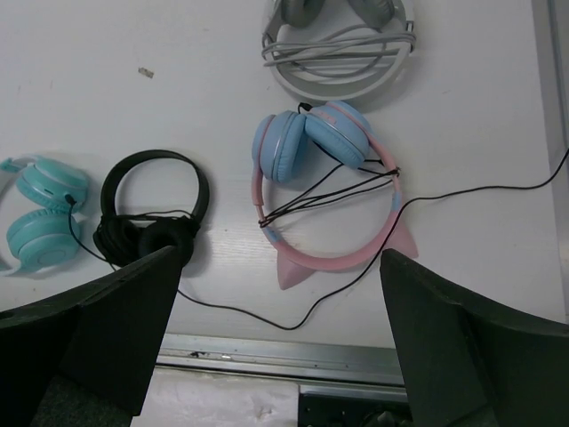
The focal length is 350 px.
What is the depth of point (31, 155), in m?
0.55
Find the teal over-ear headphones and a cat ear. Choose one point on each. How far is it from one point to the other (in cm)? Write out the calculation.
Teal over-ear headphones: pixel (42, 242), depth ≈ 44.0 cm
Cat ear: pixel (291, 273), depth ≈ 43.2 cm
Difference across the image ≈ 32.0 cm
Depth difference = 44.0 − 43.2 = 0.8 cm
Straight-line distance = √(difference across the image² + depth difference²) = √(32.0² + 0.8²) = 32.0 cm
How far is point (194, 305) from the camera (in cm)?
45.6
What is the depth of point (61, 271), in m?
0.50
